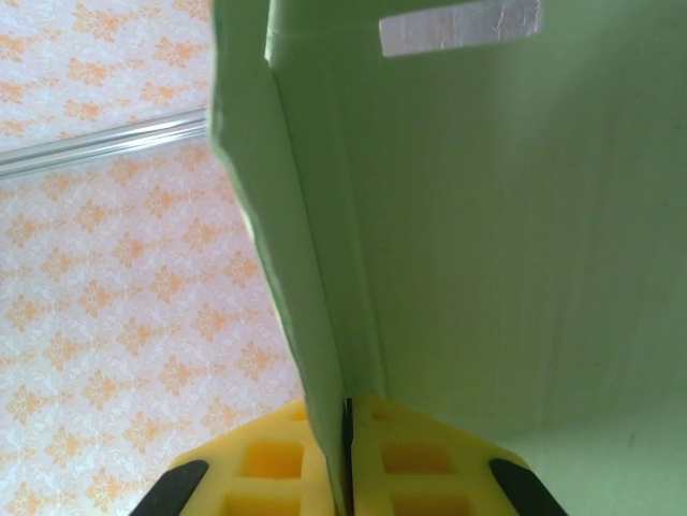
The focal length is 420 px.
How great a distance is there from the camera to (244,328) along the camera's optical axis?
2.100ft

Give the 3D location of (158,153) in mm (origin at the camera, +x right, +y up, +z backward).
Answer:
(-325, 173, -715)

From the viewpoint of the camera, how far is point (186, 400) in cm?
62.5

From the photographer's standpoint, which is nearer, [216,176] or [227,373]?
[227,373]

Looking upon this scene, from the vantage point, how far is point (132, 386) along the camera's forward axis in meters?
0.64

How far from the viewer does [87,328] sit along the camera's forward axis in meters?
0.66

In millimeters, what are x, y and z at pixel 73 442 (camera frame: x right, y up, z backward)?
(-413, -283, -626)

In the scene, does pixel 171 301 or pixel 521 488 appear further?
pixel 171 301

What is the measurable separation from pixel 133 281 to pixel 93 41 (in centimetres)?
34.5

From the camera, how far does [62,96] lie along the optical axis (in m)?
0.60

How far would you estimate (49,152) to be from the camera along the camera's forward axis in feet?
2.31

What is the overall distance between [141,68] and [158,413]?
19.68 inches

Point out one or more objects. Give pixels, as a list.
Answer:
- wide panel (483,216)

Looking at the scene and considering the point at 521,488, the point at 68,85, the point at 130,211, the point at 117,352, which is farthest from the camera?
the point at 130,211

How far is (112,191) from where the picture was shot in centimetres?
70.7

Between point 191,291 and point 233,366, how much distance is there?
5.32 inches

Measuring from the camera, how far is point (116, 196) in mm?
705

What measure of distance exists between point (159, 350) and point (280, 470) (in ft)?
2.13
